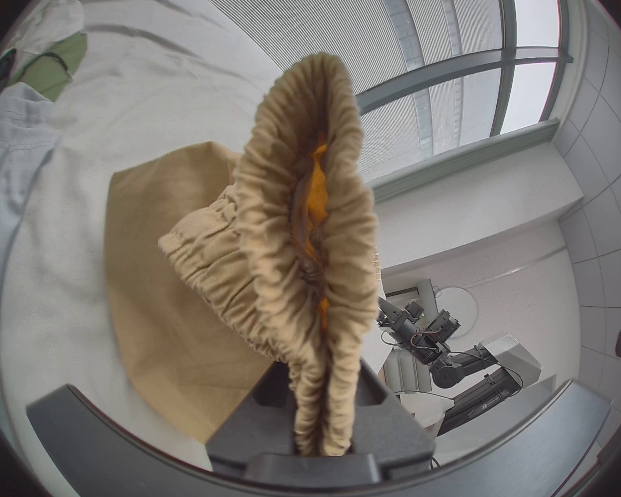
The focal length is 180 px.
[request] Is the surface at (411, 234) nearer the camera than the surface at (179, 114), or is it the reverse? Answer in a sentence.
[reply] Of the surface at (411, 234) and the surface at (179, 114), the shallower in depth is the surface at (179, 114).
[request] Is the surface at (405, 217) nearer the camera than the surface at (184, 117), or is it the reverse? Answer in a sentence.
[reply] Of the surface at (405, 217) and the surface at (184, 117), the shallower in depth is the surface at (184, 117).
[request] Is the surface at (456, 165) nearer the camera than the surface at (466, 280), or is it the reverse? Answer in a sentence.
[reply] Of the surface at (456, 165) and the surface at (466, 280), the shallower in depth is the surface at (456, 165).
